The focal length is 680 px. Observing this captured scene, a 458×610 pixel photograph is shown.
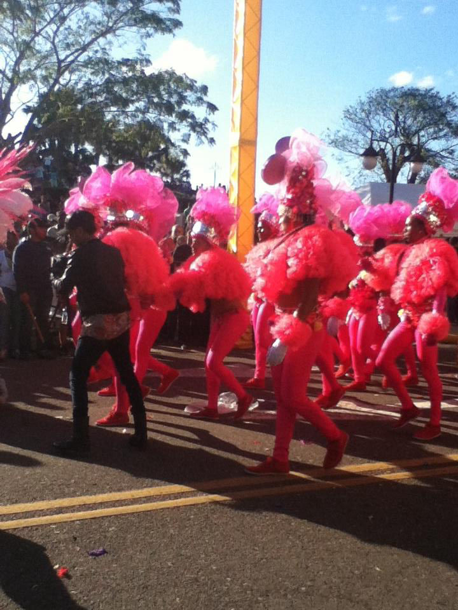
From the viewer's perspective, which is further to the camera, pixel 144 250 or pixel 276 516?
pixel 144 250

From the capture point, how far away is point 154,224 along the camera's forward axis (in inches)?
267

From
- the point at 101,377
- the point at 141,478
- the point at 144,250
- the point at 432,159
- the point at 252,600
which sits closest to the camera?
the point at 252,600

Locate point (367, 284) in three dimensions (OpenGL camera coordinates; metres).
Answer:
(1.58, 0.23, -7.68)

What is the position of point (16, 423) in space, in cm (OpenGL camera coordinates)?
(-190, -106, -605)

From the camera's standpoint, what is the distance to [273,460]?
4.77 metres

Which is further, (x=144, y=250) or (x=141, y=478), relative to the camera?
(x=144, y=250)

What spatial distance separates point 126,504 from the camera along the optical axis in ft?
13.5

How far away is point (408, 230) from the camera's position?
609cm

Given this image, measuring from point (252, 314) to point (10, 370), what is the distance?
324cm

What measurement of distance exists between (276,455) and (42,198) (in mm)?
13360

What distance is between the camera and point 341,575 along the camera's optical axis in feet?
11.0

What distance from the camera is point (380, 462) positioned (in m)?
5.18

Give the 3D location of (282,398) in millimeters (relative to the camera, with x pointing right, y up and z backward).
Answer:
(367, -641, -4621)

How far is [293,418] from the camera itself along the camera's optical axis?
4734mm

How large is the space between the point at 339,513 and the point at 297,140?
8.46 ft

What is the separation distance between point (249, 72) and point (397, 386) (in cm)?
639

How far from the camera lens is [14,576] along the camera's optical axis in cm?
321

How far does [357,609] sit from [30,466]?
2680 mm

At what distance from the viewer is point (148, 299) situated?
19.8 feet

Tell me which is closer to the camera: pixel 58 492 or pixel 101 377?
pixel 58 492

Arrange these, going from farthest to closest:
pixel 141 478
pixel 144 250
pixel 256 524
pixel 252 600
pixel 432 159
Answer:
pixel 432 159 > pixel 144 250 > pixel 141 478 > pixel 256 524 > pixel 252 600

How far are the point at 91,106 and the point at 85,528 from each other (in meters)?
21.4
